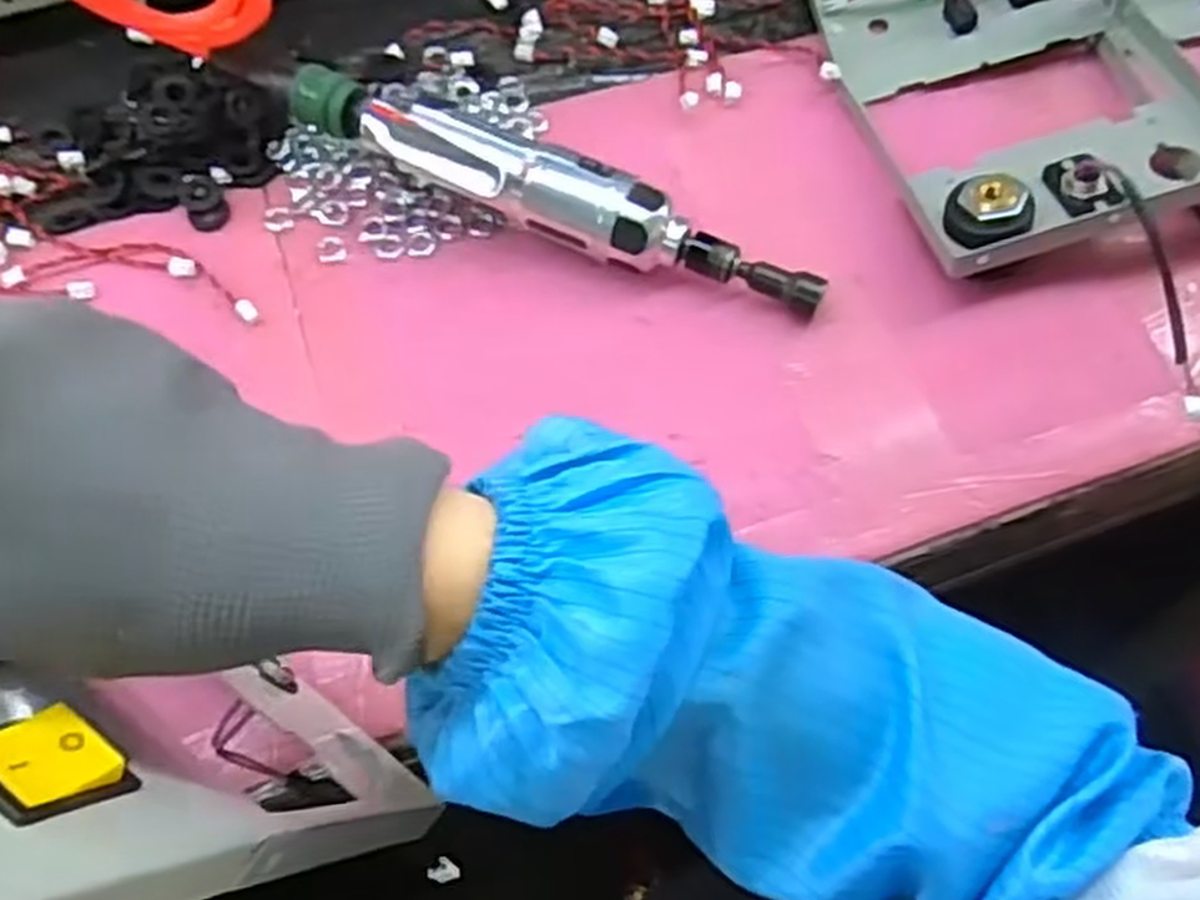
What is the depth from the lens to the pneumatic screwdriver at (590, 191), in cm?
44.7
